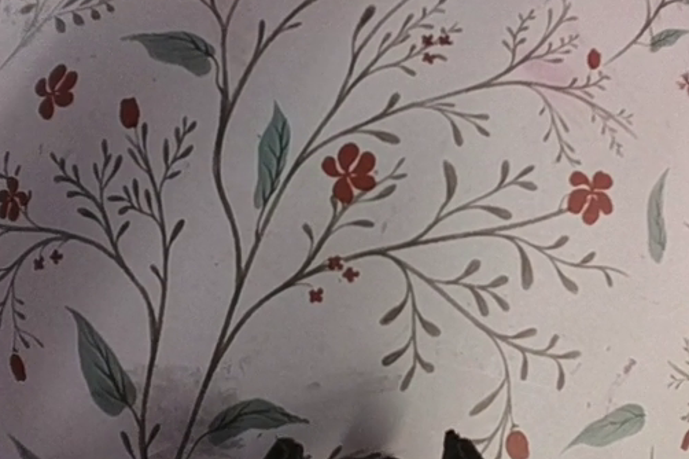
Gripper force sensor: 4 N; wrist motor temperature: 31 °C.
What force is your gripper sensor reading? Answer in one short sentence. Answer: My gripper force sensor reads 4 N.
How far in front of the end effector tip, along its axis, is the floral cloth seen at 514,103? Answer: 2.9 in
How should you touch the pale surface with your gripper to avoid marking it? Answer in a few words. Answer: Lightly, without scraping it.
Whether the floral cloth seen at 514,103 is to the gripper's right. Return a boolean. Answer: true
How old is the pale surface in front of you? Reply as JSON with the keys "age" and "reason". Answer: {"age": null, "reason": "I can't tell its age from a photo"}
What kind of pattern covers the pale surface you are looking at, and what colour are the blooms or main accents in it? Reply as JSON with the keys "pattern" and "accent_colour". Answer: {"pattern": "floral, with branching stems and leaves", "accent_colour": "red"}
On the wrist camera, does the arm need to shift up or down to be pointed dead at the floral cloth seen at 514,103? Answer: up
